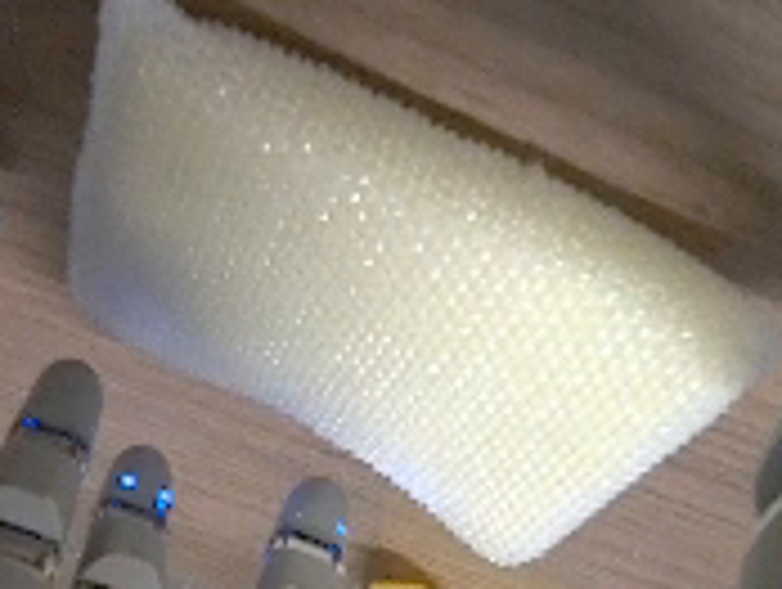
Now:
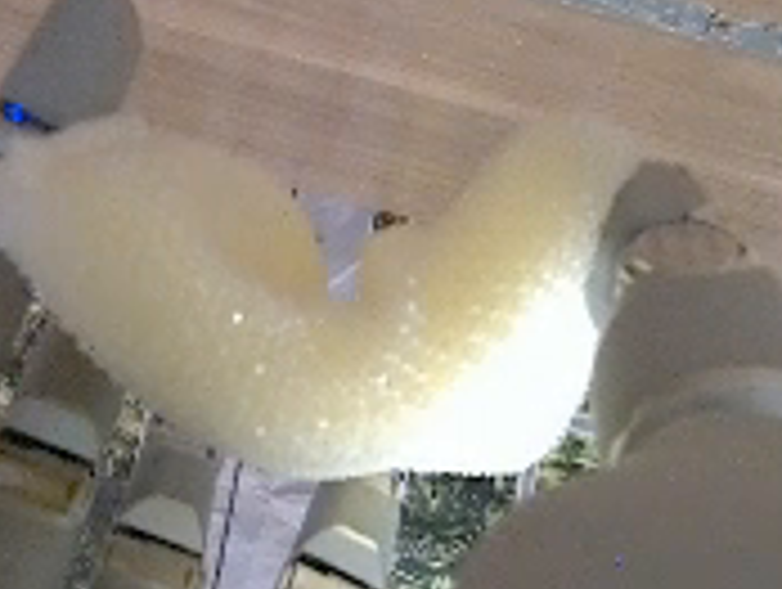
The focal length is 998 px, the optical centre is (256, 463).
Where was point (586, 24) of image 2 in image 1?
out of view
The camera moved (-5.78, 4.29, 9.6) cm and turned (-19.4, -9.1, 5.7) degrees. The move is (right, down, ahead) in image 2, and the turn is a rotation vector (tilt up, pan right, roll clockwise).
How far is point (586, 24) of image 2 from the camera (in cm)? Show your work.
In image 1: out of view, so can't triangulate
Estimated depth ≈ 31.7 cm
